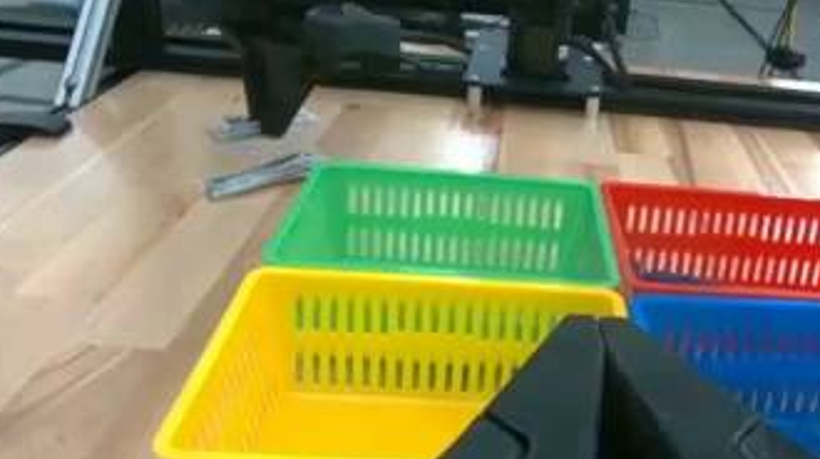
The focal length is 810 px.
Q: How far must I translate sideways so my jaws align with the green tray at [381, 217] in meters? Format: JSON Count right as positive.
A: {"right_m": -0.094}
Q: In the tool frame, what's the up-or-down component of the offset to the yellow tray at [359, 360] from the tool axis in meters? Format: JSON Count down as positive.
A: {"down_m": 0.124}
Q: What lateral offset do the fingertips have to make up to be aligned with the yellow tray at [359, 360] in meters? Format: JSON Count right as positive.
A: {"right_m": -0.084}
